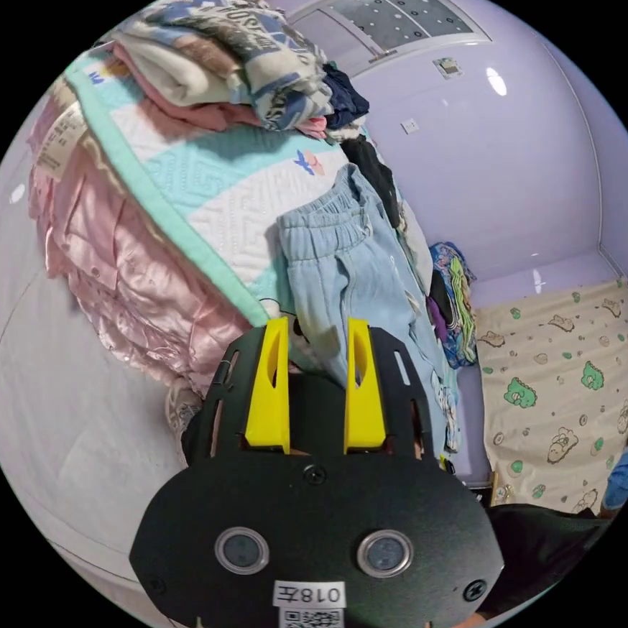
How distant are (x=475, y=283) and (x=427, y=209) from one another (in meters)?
0.949

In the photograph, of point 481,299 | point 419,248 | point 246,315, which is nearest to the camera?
point 246,315

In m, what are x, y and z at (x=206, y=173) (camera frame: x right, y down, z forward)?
(-0.092, -0.120, 0.134)

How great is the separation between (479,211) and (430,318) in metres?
1.242

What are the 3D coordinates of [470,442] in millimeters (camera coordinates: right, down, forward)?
(1067, 879, 948)

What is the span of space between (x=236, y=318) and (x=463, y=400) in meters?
1.697

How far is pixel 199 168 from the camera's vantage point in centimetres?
12.9

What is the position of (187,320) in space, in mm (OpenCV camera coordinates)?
(-142, 7, 202)

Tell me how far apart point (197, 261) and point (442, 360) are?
1367mm

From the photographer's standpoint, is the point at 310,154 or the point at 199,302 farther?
the point at 310,154

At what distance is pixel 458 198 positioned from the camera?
4.030 feet

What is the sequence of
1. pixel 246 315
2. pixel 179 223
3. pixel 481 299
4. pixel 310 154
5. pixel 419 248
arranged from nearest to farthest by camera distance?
pixel 179 223
pixel 246 315
pixel 310 154
pixel 419 248
pixel 481 299

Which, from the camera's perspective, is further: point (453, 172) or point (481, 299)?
point (481, 299)

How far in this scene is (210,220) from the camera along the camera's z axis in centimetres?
14.2

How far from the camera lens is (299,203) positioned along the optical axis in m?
0.213

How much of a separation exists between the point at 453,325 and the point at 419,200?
107.4cm

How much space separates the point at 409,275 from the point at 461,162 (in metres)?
1.268

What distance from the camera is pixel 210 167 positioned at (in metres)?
0.136

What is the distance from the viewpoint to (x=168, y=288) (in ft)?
0.544

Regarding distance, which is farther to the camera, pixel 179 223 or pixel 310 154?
pixel 310 154

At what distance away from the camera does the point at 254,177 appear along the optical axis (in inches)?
6.68

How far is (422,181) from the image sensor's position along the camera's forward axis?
4.099 ft

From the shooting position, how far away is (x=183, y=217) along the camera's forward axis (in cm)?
12.7
